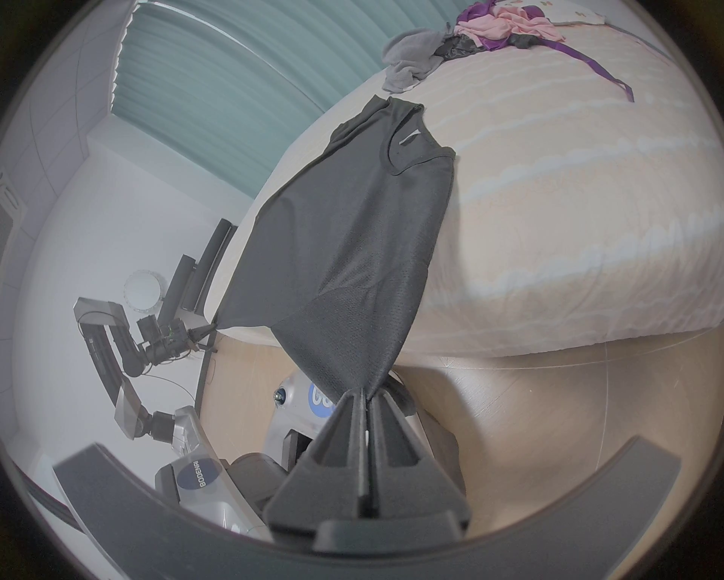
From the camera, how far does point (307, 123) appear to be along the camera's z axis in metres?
1.408

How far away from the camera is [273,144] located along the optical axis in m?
1.621

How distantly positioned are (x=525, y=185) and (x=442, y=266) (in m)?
0.087

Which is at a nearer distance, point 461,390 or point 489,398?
point 489,398

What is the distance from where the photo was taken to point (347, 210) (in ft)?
0.752

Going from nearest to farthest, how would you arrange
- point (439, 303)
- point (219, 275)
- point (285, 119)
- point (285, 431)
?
point (439, 303) → point (285, 431) → point (219, 275) → point (285, 119)

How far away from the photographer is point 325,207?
28.5cm

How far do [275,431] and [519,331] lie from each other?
57.5 centimetres

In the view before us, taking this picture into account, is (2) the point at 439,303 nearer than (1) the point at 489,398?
Yes

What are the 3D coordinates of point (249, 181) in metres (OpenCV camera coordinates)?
(-1.424, -1.378, 2.088)

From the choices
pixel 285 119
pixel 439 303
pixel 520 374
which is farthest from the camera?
pixel 285 119

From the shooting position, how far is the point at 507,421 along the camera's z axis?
1.031 feet

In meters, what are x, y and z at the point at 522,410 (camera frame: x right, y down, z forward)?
(0.346, 0.259, 0.304)

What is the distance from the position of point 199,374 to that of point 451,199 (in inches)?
118.93

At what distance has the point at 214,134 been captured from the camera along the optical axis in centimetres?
142.3

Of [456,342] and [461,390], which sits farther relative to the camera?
[461,390]

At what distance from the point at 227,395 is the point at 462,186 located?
198.7 centimetres

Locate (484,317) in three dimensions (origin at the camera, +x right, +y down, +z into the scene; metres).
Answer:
(0.104, 0.023, 0.149)

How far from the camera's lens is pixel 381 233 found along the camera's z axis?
0.176 meters

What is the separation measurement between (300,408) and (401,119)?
0.581 m

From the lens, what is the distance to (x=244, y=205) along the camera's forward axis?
7.472ft

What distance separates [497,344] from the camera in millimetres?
206

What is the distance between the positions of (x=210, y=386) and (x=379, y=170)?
8.532 feet
